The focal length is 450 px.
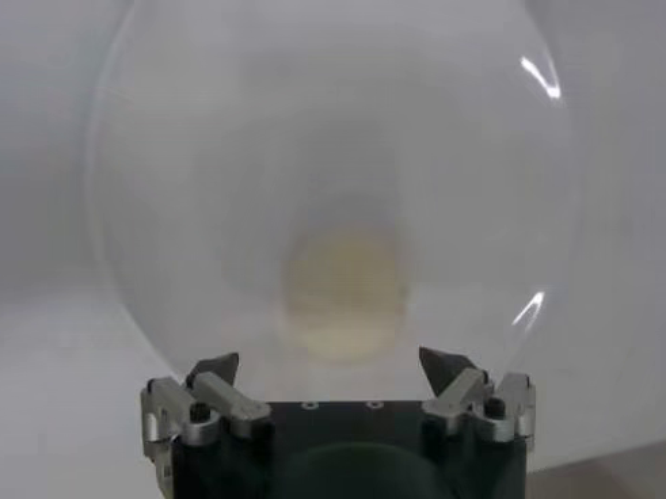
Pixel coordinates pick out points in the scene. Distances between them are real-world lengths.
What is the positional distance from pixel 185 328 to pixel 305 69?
17.3 cm

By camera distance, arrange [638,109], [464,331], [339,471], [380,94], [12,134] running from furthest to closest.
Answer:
1. [638,109]
2. [464,331]
3. [380,94]
4. [12,134]
5. [339,471]

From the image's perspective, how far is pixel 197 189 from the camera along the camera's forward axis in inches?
10.20

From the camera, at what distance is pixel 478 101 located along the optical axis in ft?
1.024

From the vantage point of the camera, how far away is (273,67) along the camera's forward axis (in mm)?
267

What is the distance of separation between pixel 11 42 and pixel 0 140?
0.169 feet

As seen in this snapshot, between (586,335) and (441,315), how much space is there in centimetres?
14.1

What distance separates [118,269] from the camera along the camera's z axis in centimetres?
24.8

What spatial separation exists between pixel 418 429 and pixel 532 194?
23.8cm

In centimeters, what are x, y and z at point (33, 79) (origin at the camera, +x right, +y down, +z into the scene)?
(-16.1, -9.2, 23.2)

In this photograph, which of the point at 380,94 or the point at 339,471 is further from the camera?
the point at 380,94

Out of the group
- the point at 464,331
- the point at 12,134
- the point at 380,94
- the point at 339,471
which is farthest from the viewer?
the point at 464,331

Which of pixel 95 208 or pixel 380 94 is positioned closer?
pixel 95 208

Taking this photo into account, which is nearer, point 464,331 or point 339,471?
point 339,471

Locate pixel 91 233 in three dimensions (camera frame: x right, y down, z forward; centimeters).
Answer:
(-13.6, -0.9, 24.5)

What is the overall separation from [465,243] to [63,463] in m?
0.293

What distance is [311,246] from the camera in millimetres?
285

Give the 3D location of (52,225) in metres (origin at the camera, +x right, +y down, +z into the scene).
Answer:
(-0.156, -0.013, 0.240)

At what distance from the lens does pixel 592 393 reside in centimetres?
38.0

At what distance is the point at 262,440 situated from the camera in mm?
146

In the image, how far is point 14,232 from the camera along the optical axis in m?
0.234

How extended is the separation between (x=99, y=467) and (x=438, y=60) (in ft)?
1.093

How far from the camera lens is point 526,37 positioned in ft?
1.034
